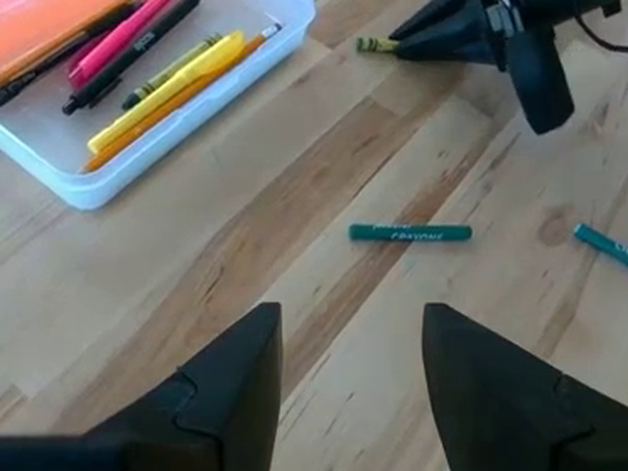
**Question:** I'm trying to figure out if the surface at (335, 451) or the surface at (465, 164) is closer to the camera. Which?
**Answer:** The surface at (335, 451).

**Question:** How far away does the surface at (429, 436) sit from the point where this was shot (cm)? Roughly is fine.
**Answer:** 27 cm.

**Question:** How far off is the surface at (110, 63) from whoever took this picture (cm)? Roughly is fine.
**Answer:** 34 cm.

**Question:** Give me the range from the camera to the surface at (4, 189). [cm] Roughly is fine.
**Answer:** 30 cm.

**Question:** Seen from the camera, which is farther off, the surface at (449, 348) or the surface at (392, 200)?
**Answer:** The surface at (392, 200).

